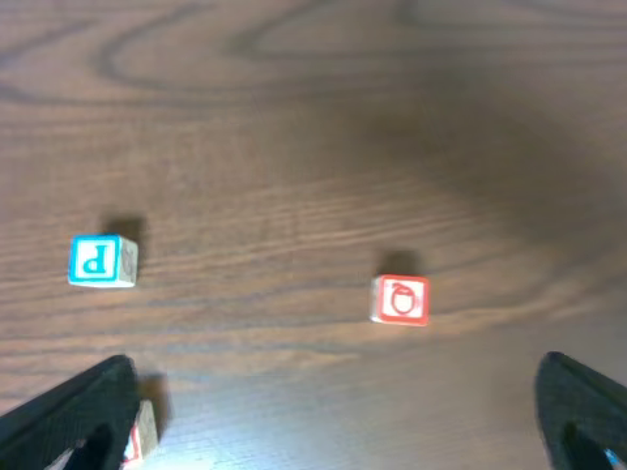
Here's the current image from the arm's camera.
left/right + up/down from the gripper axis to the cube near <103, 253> 14.3 centimeters to the left, 5.0 centimeters down.
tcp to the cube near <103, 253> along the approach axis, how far Around 16.2 centimeters.
